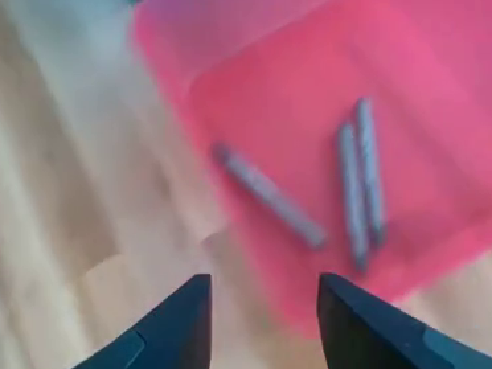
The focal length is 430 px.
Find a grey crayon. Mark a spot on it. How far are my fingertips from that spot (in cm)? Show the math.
Where the fingertips would meet: at (270, 291), depth ~ 10.9 cm
Grey crayon: at (240, 168), depth ~ 26.0 cm
Forward = object depth - fingertip depth = 26.0 - 10.9 = 15.1 cm
Right of the fingertips ~ -0.4 cm
Down from the fingertips ~ -4.8 cm
Distance = sqrt(forward**2 + right**2 + down**2) = sqrt(15.1**2 + (-0.4)**2 + (-4.8)**2) = 15.8 cm
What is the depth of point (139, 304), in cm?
25.3
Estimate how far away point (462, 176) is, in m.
0.237
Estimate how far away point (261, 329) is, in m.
0.239
